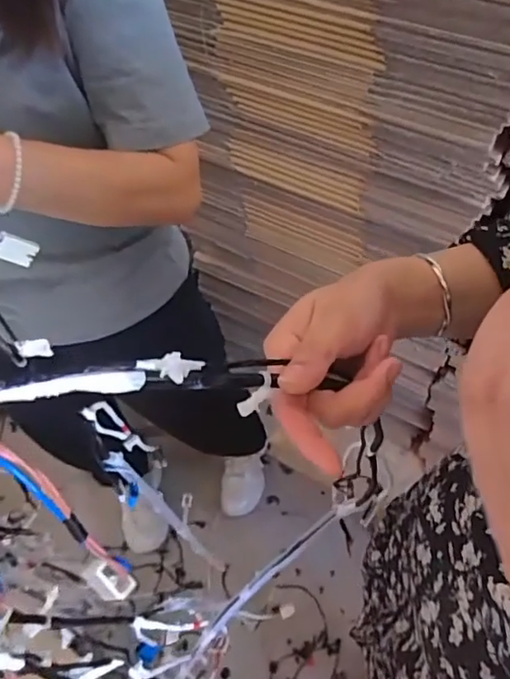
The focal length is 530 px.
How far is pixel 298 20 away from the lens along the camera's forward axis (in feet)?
2.344

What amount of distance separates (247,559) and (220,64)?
3.688 feet

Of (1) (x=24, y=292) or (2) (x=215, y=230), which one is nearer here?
(1) (x=24, y=292)

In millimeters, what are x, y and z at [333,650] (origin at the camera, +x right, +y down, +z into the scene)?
(187, 682, 1235)

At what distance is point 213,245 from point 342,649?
37.93 inches

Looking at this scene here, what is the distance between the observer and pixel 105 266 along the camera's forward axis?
0.657 m

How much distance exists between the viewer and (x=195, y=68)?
88.9 cm

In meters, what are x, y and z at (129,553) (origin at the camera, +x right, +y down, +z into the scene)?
(-0.287, 0.505, 1.399)

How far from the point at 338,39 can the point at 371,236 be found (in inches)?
13.77

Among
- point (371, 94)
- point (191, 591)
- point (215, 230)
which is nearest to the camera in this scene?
point (371, 94)

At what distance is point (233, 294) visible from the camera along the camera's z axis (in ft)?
4.529

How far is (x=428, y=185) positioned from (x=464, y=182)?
0.204ft

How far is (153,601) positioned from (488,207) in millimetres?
1120

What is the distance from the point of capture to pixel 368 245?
0.964m

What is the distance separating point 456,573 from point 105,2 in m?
0.563

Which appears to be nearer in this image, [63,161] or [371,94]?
[63,161]

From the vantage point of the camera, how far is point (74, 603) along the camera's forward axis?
108.1cm

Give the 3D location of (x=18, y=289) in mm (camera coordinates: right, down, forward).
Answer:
(-260, -62, 645)

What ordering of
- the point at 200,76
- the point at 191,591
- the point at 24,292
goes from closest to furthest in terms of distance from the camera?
the point at 24,292 < the point at 200,76 < the point at 191,591

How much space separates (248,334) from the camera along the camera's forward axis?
151.6cm

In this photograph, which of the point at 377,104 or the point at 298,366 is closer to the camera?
the point at 298,366

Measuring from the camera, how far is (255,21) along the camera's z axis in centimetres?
75.9

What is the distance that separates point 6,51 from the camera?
0.465 meters
